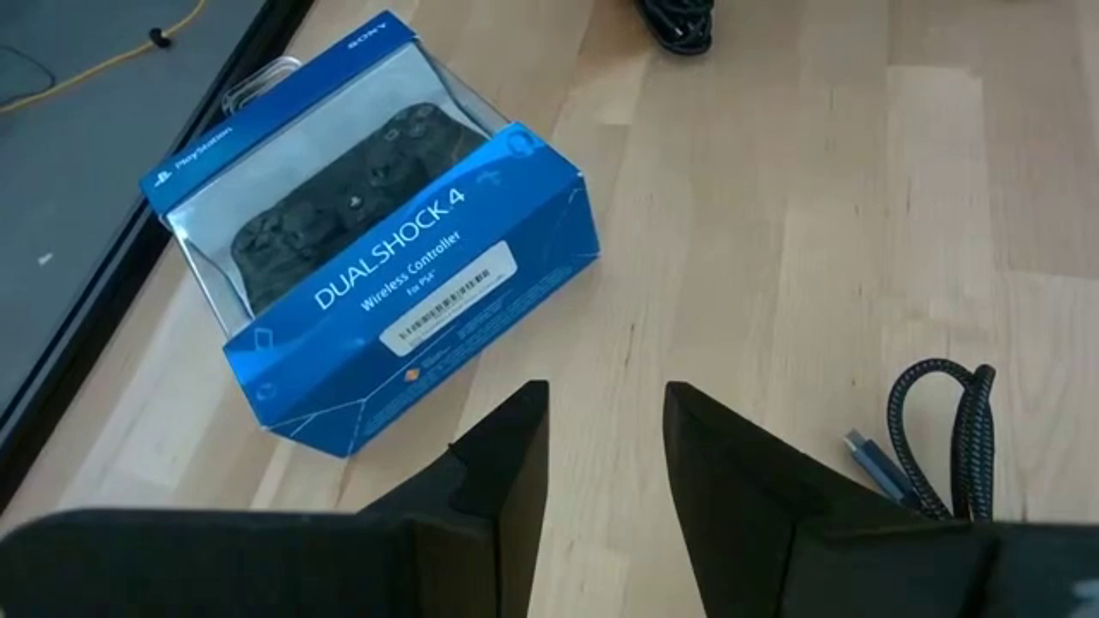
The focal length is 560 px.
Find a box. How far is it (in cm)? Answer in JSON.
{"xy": [375, 280], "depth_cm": 23.9}
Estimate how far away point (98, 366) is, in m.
0.33
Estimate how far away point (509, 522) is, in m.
0.07
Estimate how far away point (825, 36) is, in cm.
34.4
